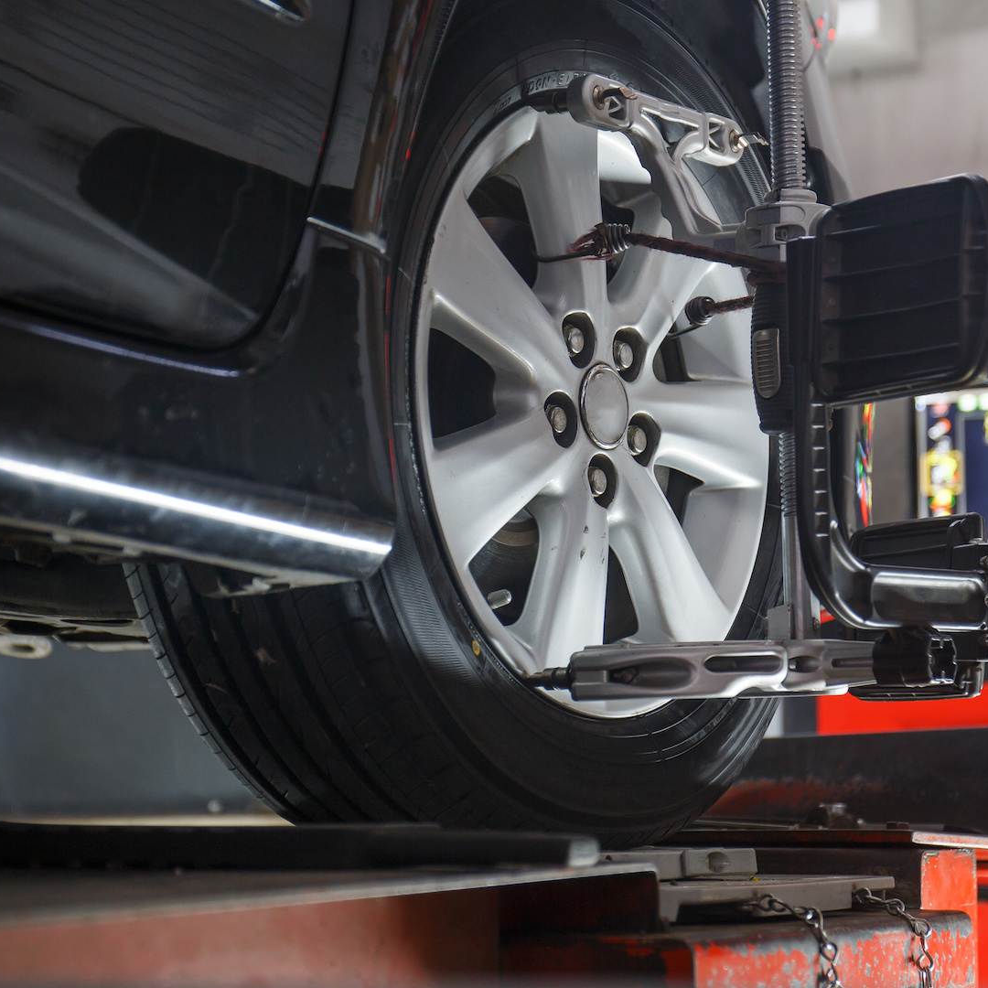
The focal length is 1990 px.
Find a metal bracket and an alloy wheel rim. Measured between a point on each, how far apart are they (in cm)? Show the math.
Metal bracket: pixel (714, 671), depth ≈ 132.1 cm
Alloy wheel rim: pixel (542, 368), depth ≈ 142.2 cm
Gap across the image ≈ 23.9 cm
Depth gap = 142.2 − 132.1 = 10.1 cm
Distance = √(gap across the image² + depth gap²) = √(23.9² + 10.1²) = 25.9 cm
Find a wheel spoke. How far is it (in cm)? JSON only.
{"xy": [563, 209], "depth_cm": 147.6}
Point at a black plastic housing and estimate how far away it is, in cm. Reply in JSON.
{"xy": [899, 292], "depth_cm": 131.5}
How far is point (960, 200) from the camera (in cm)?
130.4
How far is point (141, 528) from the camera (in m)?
1.075
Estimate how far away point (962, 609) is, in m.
1.431
